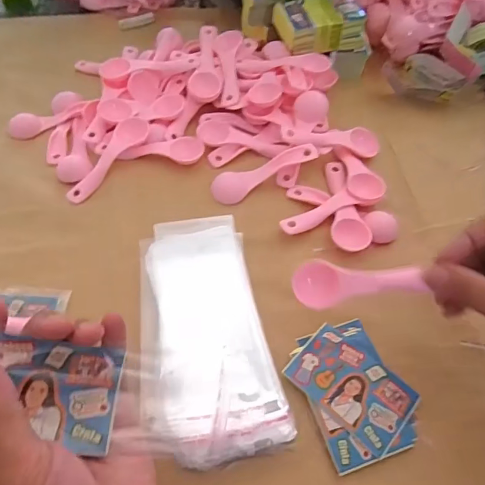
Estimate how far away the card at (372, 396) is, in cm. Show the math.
Opposite edges: (309, 338), (403, 428)
Actual size ≈ 10.0 cm
Apparent size = √((403 - 309)² + (428 - 338)²) = 130 px
Focal length ≈ 430 px
Distance from the camera = focal length × actual size / apparent size = 430 × 10.0 / 130 = 33.1 cm
